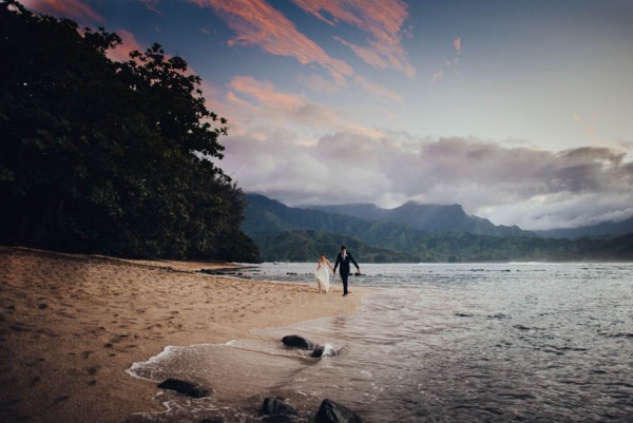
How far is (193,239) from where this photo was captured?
1993 inches

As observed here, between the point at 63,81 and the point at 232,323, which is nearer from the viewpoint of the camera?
the point at 232,323

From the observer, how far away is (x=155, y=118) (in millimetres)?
27531

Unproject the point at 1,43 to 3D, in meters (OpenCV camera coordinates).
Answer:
(-18.99, -10.11, 20.08)

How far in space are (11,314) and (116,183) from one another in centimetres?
2034

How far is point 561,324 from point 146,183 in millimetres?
26970

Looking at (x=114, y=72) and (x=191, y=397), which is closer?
(x=191, y=397)

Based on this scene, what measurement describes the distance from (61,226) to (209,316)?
2311 centimetres

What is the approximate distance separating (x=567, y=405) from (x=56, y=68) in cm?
2899

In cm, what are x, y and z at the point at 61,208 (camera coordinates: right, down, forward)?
(-2058, -26, 2691)

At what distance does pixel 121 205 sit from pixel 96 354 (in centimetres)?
2558

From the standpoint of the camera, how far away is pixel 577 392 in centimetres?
584

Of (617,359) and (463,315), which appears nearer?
(617,359)

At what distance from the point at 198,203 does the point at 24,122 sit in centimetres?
1684

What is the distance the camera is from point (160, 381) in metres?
5.16

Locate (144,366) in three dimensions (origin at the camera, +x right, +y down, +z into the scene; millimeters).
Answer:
(-2925, 2630, 5648)

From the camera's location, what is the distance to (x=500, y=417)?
478 cm

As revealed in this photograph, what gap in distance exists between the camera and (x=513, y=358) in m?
8.02

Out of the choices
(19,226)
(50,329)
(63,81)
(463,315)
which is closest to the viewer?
(50,329)

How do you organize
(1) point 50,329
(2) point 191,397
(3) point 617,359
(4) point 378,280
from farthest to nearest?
(4) point 378,280
(3) point 617,359
(1) point 50,329
(2) point 191,397

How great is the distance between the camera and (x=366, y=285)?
37719 mm

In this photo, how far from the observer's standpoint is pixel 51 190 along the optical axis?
22.2 meters

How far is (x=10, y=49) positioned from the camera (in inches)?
796
